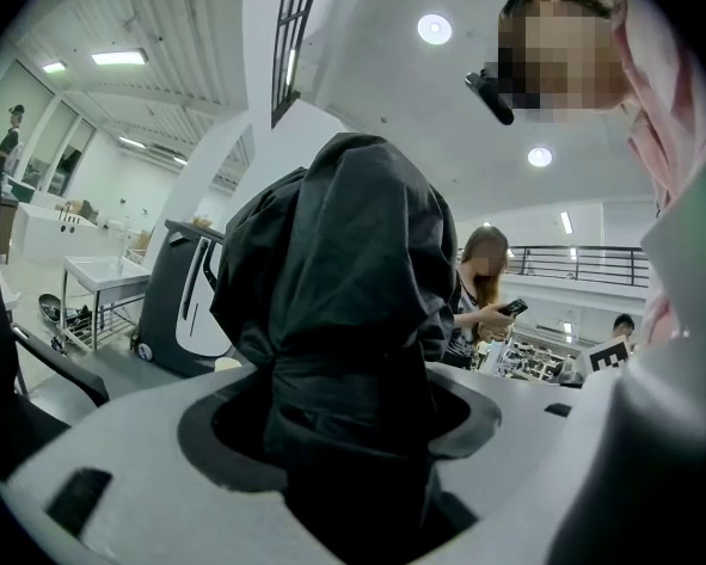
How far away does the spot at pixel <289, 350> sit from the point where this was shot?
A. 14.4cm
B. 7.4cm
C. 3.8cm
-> B
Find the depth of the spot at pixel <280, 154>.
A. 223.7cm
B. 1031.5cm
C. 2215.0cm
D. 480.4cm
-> A
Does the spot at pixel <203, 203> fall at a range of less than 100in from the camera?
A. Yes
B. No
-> B
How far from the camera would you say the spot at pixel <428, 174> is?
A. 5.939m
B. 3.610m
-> A
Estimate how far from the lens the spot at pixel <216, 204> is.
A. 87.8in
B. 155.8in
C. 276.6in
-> B
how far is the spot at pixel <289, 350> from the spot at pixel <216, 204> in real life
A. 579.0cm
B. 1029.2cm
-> A
